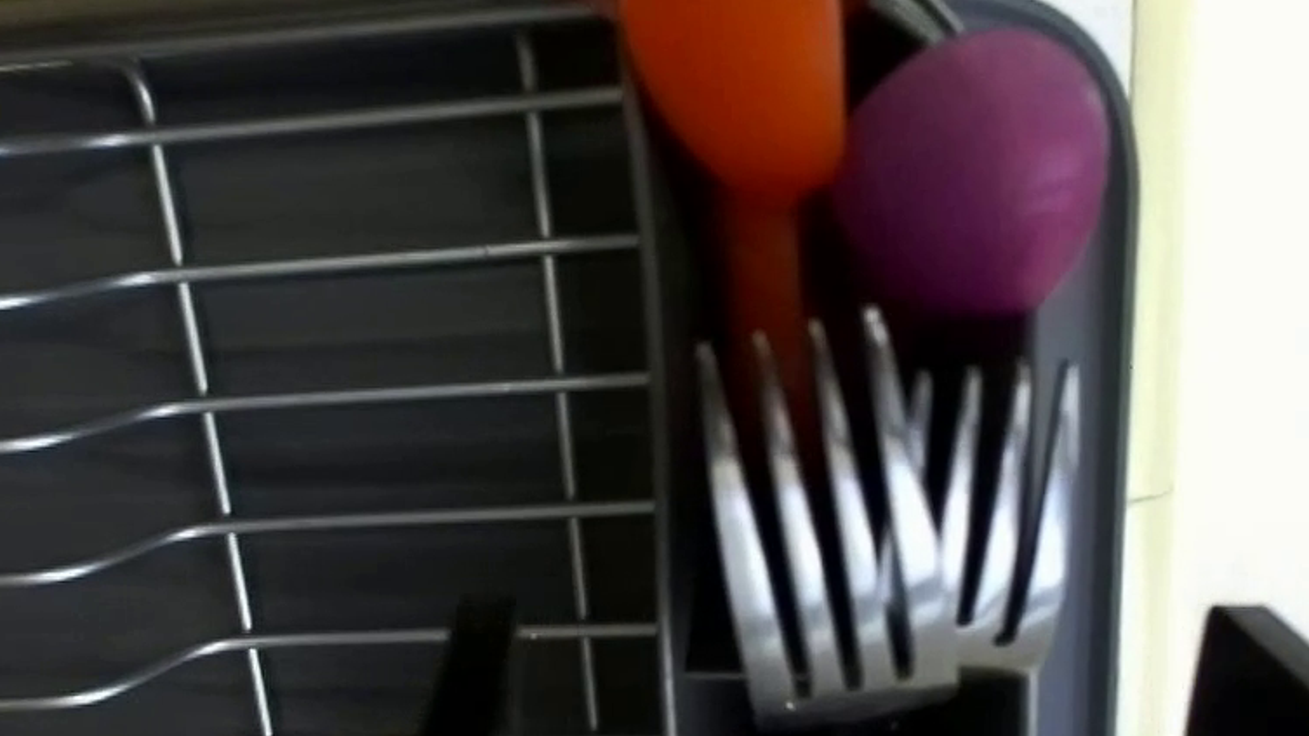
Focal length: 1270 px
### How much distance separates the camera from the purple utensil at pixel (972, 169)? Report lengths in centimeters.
Close to 15.0 cm.

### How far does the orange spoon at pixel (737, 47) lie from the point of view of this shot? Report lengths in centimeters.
Around 14.8 cm.

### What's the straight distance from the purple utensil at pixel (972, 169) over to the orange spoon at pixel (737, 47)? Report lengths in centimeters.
Looks like 3.1 cm.

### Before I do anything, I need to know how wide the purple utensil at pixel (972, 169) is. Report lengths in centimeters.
About 3.2 cm.

